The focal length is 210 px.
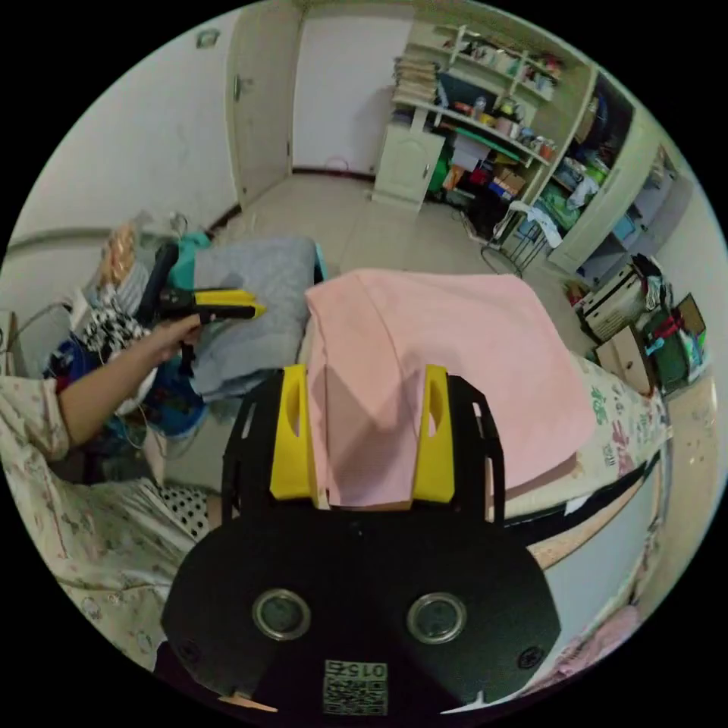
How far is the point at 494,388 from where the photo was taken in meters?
0.23

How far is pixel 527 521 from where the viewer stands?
0.584 feet

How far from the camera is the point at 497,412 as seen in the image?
0.22 meters
